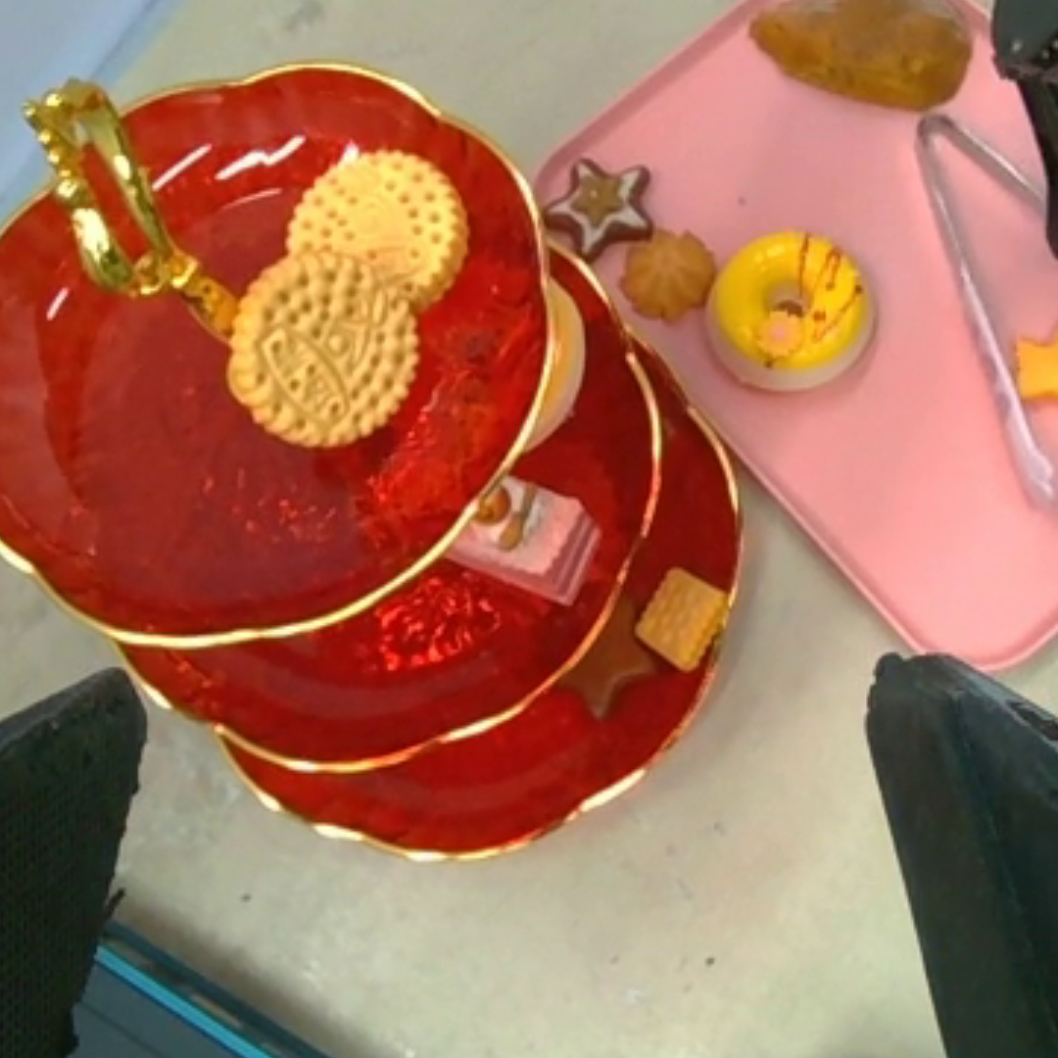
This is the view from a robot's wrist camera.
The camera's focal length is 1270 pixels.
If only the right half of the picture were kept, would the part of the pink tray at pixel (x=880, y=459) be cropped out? no
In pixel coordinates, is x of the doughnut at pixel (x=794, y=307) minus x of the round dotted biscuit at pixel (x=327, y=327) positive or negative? positive
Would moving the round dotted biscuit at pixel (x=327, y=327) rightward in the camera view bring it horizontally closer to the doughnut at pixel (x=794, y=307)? yes
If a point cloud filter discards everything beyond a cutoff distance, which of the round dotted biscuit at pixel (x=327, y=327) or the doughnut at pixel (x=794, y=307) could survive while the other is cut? the round dotted biscuit
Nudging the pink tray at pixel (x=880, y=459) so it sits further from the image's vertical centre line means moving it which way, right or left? right
